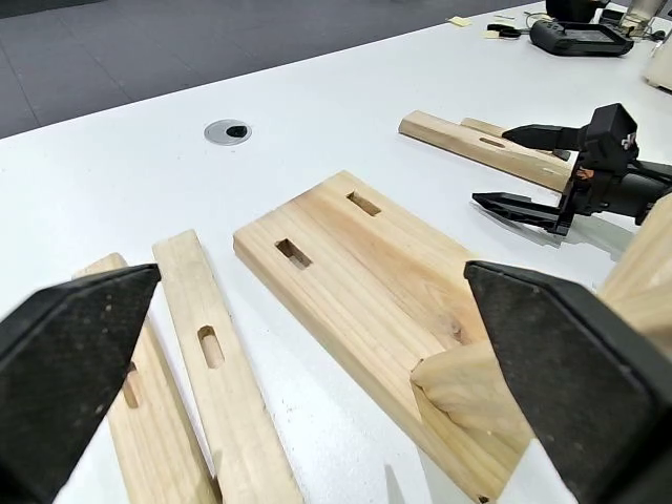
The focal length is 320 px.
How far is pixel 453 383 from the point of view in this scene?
174 millimetres

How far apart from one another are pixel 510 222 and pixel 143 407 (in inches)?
14.57

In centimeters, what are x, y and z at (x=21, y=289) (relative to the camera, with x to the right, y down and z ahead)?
(-25.3, 1.9, 25.6)

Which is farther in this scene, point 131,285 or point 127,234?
point 127,234

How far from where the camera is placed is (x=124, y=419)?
0.20m

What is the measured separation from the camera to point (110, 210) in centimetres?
32.1

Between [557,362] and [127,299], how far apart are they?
99 millimetres

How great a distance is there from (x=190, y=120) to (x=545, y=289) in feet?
1.61

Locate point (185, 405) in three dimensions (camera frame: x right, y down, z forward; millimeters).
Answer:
(-96, 91, 206)

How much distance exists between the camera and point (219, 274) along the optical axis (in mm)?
279

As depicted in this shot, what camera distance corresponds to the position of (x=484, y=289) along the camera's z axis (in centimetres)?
8.7

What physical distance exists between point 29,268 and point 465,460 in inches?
14.26

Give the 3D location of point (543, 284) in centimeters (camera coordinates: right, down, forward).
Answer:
(4.4, 0.4, 6.7)

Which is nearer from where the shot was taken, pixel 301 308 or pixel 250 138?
pixel 301 308

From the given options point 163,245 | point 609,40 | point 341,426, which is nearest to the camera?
point 341,426

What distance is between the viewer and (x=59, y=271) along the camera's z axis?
27.0 cm

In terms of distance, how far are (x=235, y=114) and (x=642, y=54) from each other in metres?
0.94

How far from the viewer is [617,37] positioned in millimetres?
646

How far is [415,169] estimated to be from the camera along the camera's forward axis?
400 millimetres

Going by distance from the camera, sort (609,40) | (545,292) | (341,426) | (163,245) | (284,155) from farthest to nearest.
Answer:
(609,40)
(284,155)
(163,245)
(341,426)
(545,292)

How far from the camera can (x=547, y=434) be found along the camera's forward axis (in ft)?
0.21

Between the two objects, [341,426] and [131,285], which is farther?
[341,426]

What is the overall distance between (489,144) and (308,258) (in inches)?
11.56
